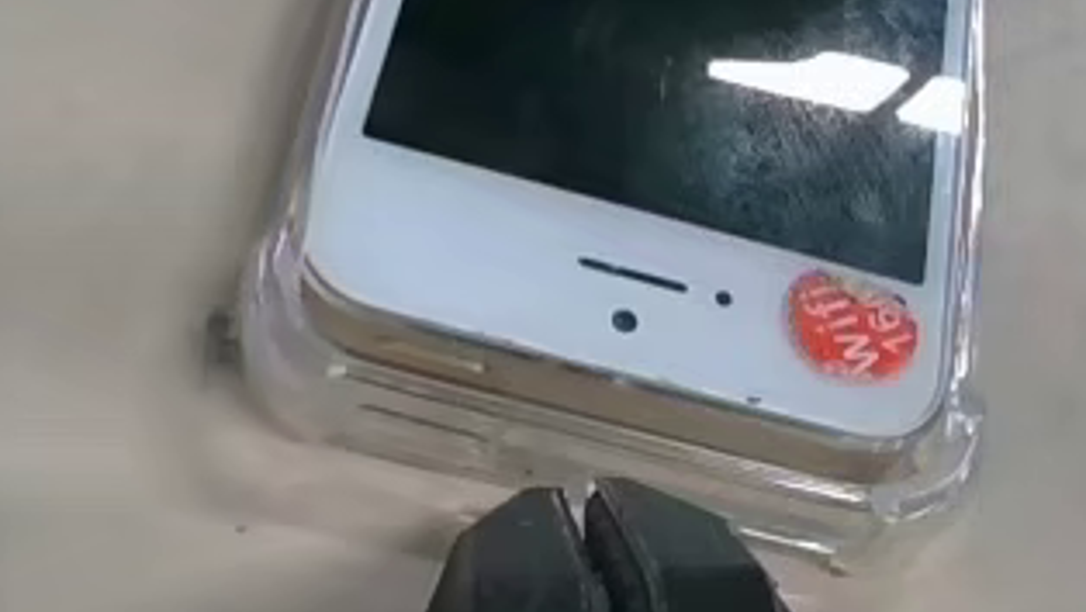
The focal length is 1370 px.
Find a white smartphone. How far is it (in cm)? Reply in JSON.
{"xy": [645, 133], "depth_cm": 12.0}
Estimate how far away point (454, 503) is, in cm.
10.9
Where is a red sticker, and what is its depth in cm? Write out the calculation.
Position in the image: (852, 330)
Edges: (791, 312), (916, 352)
Span in the image = √((916 − 791)² + (352 − 312)²) = 131 px
Real span ≈ 1.1 cm
Distance = focal length × real span ÷ span in the image = 1370 × 1.1 ÷ 131 = 11.5 cm
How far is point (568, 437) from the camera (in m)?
0.111
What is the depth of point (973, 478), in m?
0.114
